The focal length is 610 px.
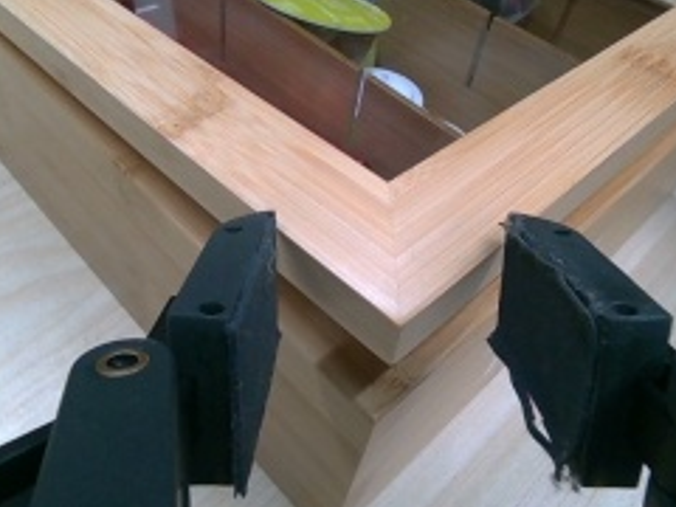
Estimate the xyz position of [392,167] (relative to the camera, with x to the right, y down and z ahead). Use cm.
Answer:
(1.7, -2.7, 19.2)

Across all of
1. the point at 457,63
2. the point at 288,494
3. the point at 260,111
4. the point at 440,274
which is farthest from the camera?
the point at 457,63

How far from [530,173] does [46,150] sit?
14.8 centimetres

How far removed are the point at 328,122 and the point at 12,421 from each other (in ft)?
0.437

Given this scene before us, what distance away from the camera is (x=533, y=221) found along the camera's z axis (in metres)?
0.093

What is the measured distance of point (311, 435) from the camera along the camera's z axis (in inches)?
5.45

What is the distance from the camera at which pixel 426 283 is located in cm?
9.2

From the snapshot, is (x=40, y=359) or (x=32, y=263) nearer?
(x=40, y=359)

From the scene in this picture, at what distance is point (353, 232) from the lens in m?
0.098

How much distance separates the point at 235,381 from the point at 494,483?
13.8cm

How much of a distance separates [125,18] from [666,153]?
0.523 feet

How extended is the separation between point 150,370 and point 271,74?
0.554ft

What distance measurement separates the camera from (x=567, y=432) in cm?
7.7

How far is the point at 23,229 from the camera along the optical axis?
22.6cm

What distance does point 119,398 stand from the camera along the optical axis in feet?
0.206

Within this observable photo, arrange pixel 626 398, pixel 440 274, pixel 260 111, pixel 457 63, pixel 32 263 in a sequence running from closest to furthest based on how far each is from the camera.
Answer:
pixel 626 398 < pixel 440 274 < pixel 260 111 < pixel 32 263 < pixel 457 63

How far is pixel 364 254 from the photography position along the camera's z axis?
3.73 inches

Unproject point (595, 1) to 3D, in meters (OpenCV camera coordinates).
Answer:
(0.104, -0.102, 0.243)

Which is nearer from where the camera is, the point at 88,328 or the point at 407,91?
the point at 88,328

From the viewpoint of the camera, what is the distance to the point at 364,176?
109 millimetres

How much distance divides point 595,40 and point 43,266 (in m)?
0.231

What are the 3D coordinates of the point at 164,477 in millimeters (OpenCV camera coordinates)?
(-15, 19, 53)
